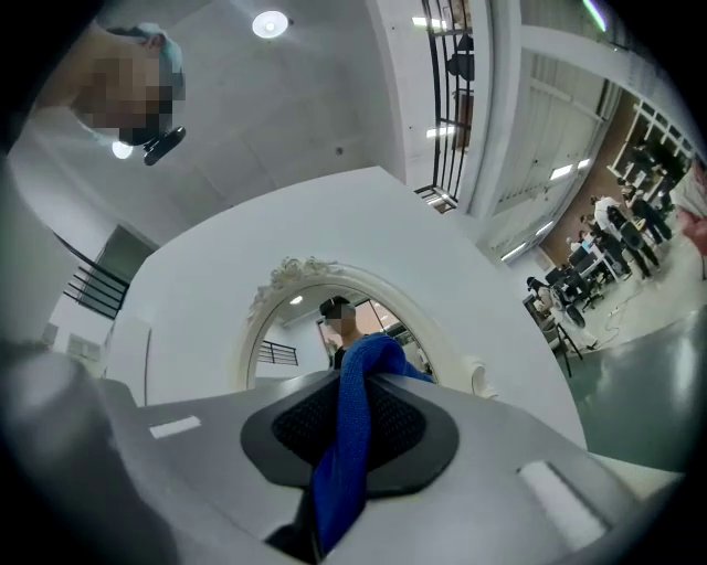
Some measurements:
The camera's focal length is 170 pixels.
What distance is there between the surface at (496, 354) and the surface at (232, 196)? [cm] Digits only. 509
What's the camera's distance to the surface at (204, 366)? [cm] Digits only. 40
Let me know whether the surface at (232, 196) is farther from the camera than 200 cm. yep
The surface at (329, 181): less than 40 cm from camera? nope
